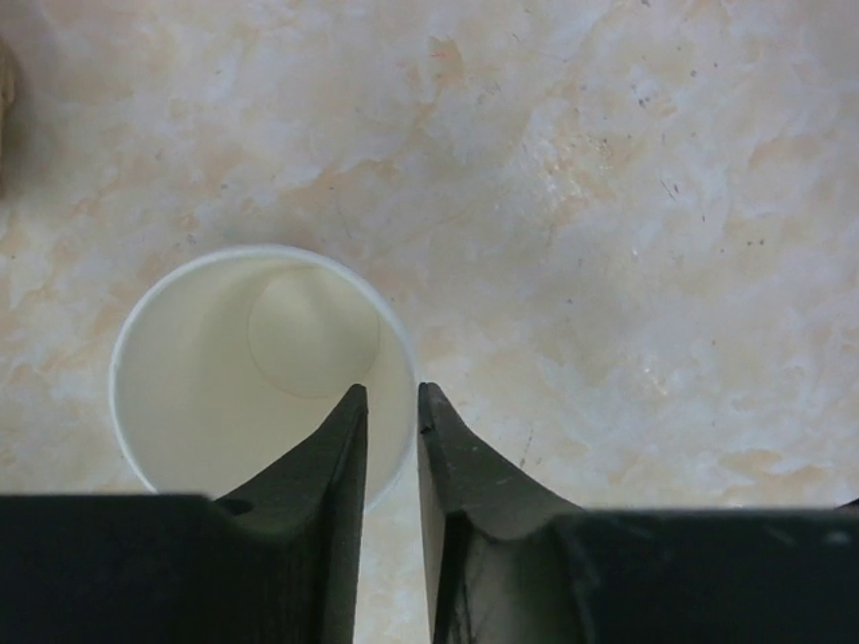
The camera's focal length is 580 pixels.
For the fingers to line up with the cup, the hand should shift 2.4 in to the left.
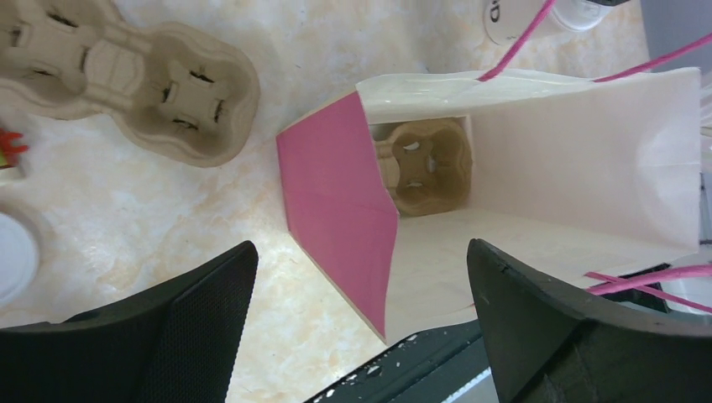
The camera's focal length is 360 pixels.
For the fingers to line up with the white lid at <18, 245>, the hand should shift 11.7 in to the left.
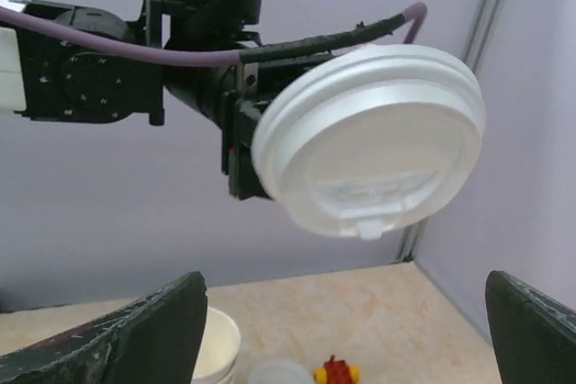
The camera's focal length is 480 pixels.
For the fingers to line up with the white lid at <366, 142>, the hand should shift 0.3 in to the right.
